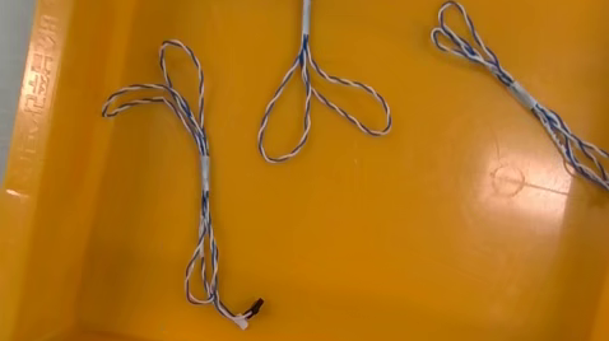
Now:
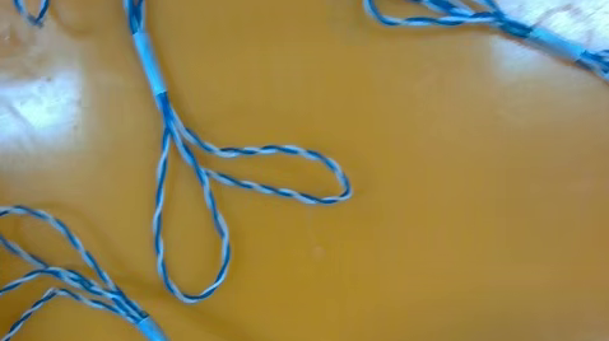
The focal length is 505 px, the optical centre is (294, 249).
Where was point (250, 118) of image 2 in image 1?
[347, 69]
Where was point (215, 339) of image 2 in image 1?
[275, 191]
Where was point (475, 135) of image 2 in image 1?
[467, 128]
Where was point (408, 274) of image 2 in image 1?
[404, 194]
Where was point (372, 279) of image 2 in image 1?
[382, 189]
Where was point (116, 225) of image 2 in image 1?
[246, 98]
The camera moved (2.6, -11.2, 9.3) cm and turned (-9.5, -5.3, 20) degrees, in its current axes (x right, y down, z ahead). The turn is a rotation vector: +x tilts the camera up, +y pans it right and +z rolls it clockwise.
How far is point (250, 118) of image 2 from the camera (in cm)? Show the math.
Same point in image 1: (347, 69)
Lens distortion: small
With the camera's turn undone = (347, 69) rotated by (9.5, 5.3, -20) degrees = (314, -49)
Parallax in y = -49 - 118 = -167 px
Pixels from centre = -49 - 249 = -298 px
Depth = (focal length × move down - pixels from centre × move ahead) / parallax = (505 × (-11.2) - (-298) × 9.3) / (-167) = (-5656 - (-2771.4)) / (-167) = -2884.6 / (-167) = 17.3 cm
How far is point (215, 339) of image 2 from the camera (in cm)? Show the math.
Same point in image 1: (275, 191)
Lens distortion: small
With the camera's turn undone = (275, 191) rotated by (9.5, 5.3, -20) degrees = (287, 108)
Parallax in y = 108 - 339 = -231 px
Pixels from centre = 108 - 249 = -141 px
Depth = (focal length × move down - pixels from centre × move ahead) / parallax = (505 × (-11.2) - (-141) × 9.3) / (-231) = (-5656 - (-1311.3)) / (-231) = -4344.7 / (-231) = 18.8 cm
